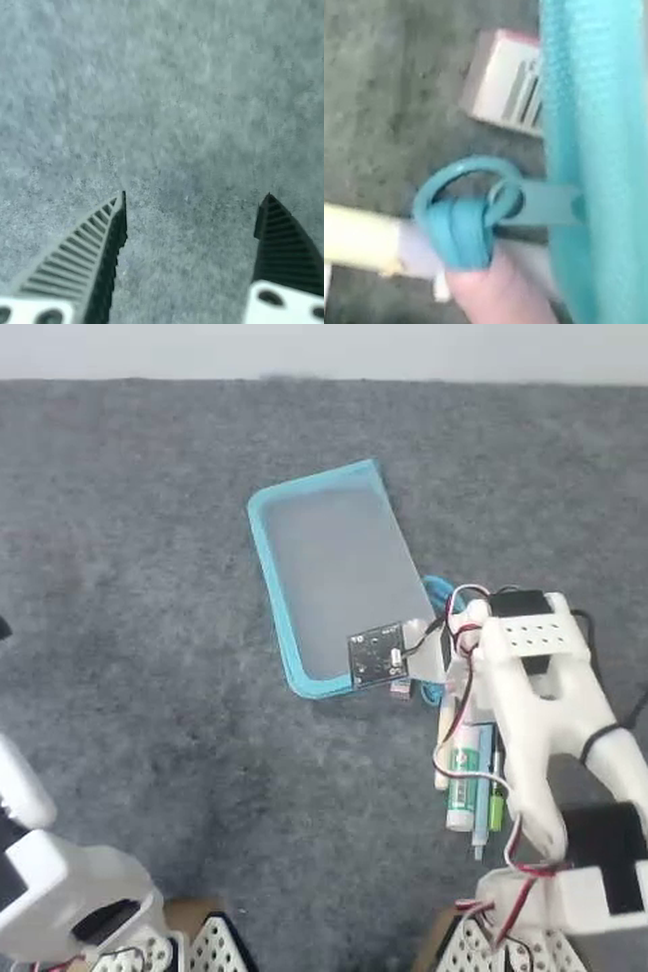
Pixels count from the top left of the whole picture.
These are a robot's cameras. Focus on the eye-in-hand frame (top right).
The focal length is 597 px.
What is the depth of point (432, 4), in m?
0.117
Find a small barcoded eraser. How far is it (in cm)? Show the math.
Location: (509, 79)
Edges: (500, 29), (500, 126)
Size in pixels = 126 - 29 = 97 px
Physical size ≈ 1.8 cm
Depth = focal length × physical size / size in pixels = 597 × 1.8 / 97 = 11.1 cm
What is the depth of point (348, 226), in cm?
12.7
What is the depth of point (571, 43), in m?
0.100
